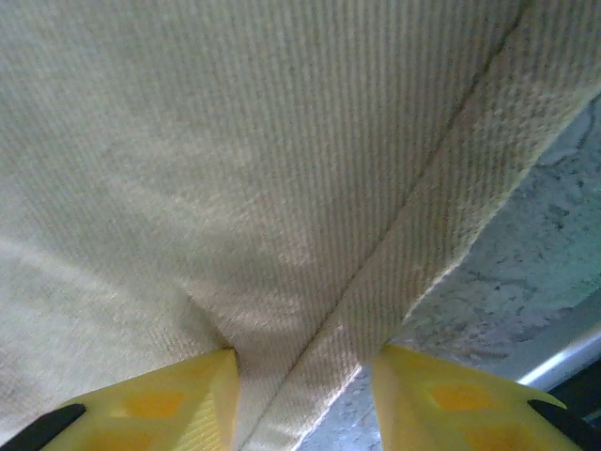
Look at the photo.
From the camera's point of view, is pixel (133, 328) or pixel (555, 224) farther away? pixel (133, 328)
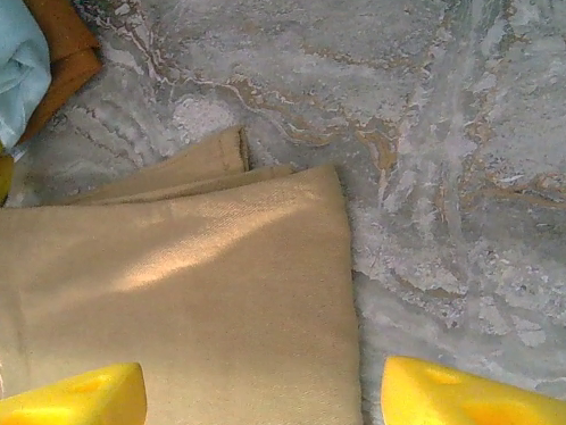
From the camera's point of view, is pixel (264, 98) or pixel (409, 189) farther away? pixel (264, 98)
